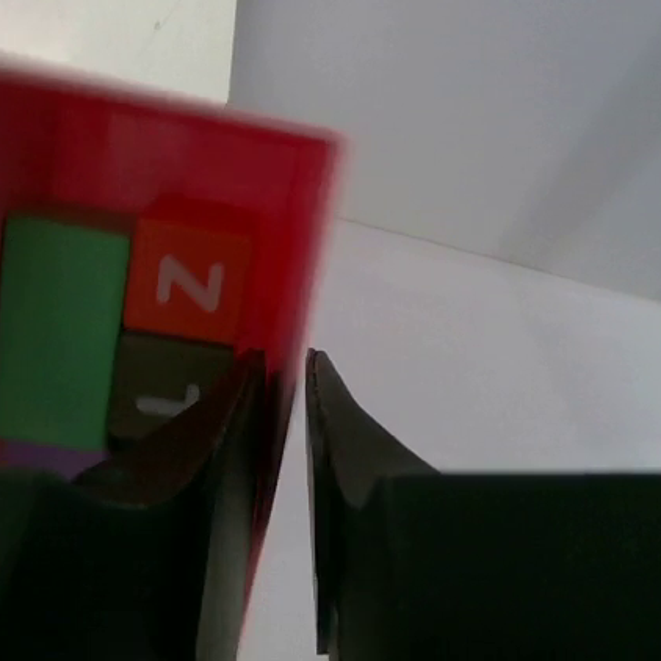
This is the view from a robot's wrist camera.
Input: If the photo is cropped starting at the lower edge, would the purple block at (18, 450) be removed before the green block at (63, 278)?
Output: Yes
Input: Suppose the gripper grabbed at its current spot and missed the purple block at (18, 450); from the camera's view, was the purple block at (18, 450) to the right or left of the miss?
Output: Left
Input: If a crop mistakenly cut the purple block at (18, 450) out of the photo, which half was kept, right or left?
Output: Right
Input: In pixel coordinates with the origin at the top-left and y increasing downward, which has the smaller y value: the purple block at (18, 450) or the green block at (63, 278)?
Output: The green block
